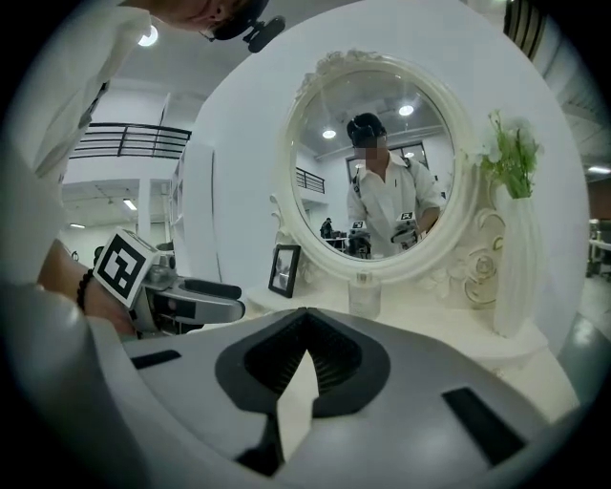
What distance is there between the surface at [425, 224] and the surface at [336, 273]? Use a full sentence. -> A string stretched from the surface at [425, 224] to the surface at [336, 273] would measure 9.5 in.
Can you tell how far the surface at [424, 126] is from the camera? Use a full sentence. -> In camera coordinates, the surface at [424, 126] has a depth of 9.1 in.
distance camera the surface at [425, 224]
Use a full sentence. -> The distance between the lens and the surface at [425, 224] is 10.3 in.
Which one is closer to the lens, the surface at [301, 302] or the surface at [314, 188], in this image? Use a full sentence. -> Measured from the camera, the closer of the surface at [301, 302] and the surface at [314, 188] is the surface at [301, 302].
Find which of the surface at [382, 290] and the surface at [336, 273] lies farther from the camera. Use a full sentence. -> Comparing the surface at [336, 273] and the surface at [382, 290], the more distant object is the surface at [336, 273].
